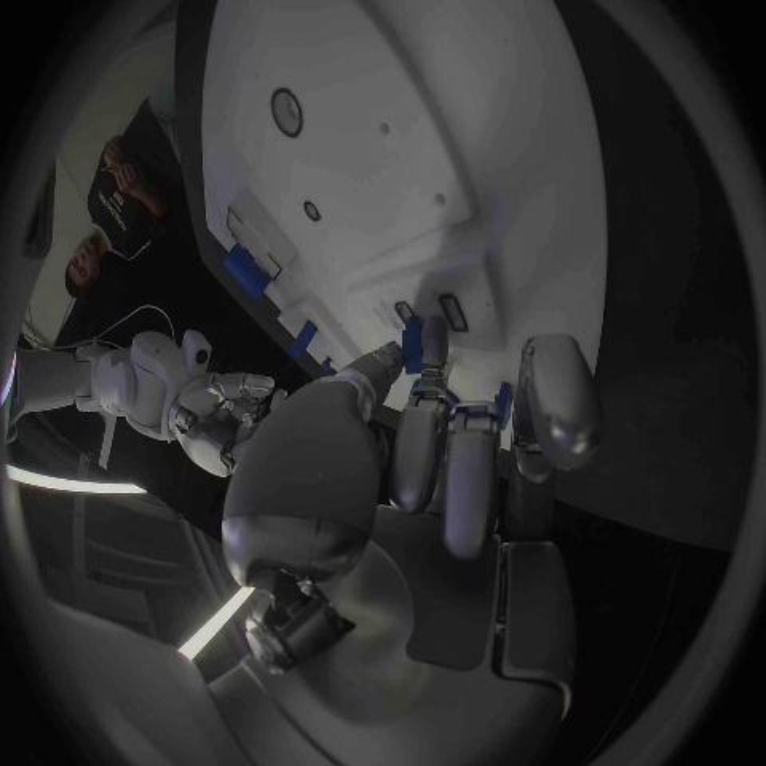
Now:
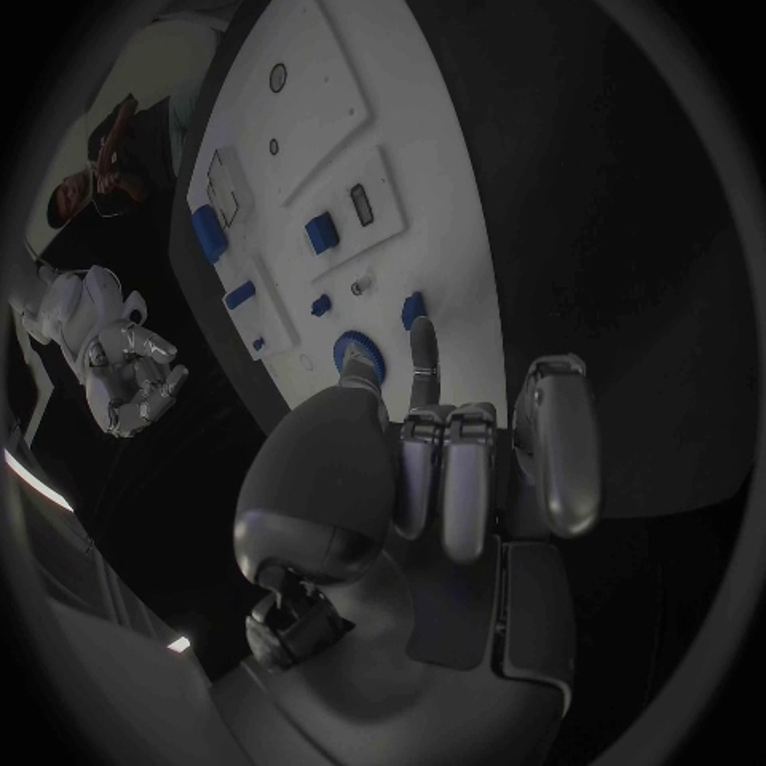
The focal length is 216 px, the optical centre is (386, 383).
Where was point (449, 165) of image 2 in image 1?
[575, 304]
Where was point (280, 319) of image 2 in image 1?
[351, 356]
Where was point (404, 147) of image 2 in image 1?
[520, 262]
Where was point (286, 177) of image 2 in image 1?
[341, 250]
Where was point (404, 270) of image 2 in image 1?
[497, 366]
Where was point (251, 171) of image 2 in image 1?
[283, 220]
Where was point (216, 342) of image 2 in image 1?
[272, 332]
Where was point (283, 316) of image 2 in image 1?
[354, 352]
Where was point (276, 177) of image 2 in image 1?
[326, 246]
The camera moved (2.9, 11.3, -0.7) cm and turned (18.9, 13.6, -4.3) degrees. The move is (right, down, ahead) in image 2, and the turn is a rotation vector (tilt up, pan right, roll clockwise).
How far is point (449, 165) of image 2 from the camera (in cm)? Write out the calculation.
In image 1: (575, 304)
Lens distortion: too large to triangulate
Estimated depth ≈ 10.4 cm
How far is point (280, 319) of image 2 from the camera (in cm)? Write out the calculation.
In image 1: (351, 356)
Lens distortion: too large to triangulate
Estimated depth ≈ 24.2 cm
